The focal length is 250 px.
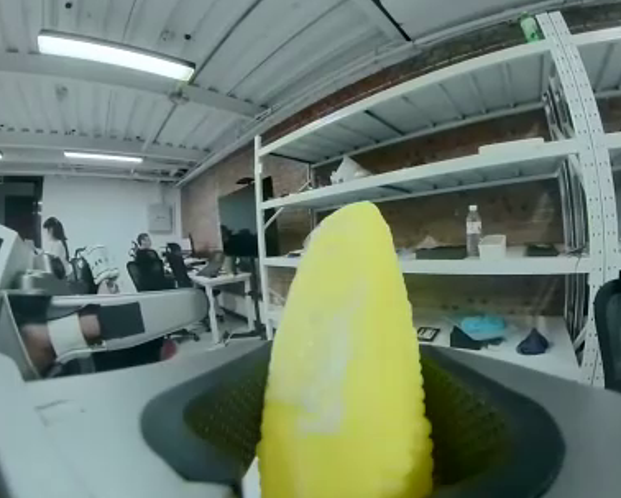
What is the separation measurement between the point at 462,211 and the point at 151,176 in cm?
563.8

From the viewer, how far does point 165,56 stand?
133.9 centimetres

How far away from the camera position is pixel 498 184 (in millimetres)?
1125

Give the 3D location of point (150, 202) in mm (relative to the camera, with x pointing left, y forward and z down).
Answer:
(3605, 5118, -946)

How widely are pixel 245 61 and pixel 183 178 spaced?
3.511 meters

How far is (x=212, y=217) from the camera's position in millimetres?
4027

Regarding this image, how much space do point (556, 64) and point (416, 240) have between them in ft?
4.133

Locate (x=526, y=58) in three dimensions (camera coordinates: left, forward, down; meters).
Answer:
(-0.774, 0.535, -0.695)

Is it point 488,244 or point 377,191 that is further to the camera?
point 377,191

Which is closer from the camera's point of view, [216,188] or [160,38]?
[160,38]

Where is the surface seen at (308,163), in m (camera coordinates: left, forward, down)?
(0.034, 2.118, -0.756)

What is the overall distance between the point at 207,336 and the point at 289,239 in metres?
1.588

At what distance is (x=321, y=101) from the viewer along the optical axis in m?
2.075

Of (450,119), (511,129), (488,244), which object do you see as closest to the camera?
(488,244)

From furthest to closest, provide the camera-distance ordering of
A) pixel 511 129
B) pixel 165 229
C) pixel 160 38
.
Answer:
pixel 165 229
pixel 160 38
pixel 511 129

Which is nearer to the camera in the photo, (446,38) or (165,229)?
(446,38)

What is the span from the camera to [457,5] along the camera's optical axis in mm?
863

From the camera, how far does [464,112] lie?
1098 millimetres

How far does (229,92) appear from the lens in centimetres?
241.4

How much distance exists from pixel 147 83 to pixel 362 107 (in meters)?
2.219

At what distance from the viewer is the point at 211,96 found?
2.306 m

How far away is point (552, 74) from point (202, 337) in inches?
149.29

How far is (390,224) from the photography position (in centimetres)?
170.2
